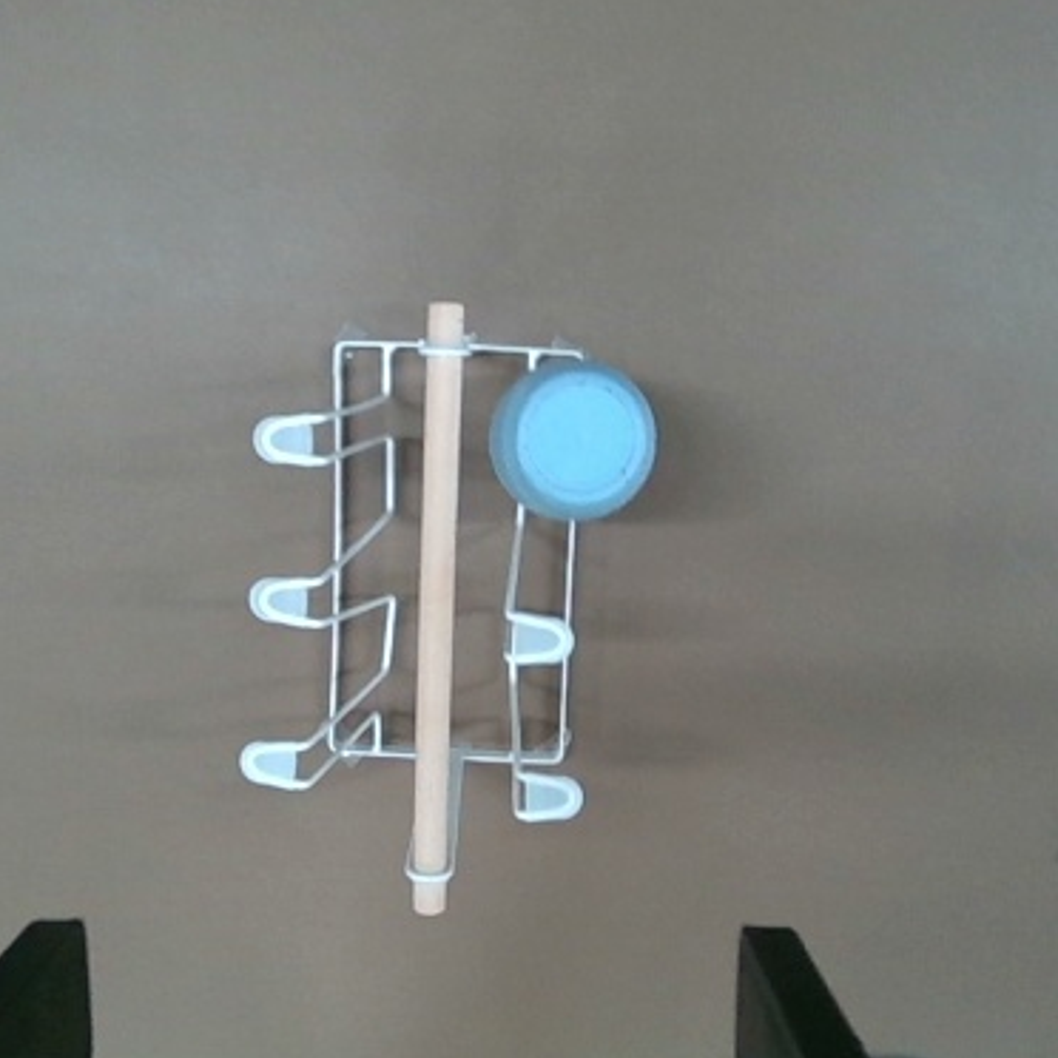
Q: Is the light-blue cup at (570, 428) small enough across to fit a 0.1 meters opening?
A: Yes.
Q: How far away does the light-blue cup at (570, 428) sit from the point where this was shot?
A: 440 millimeters.
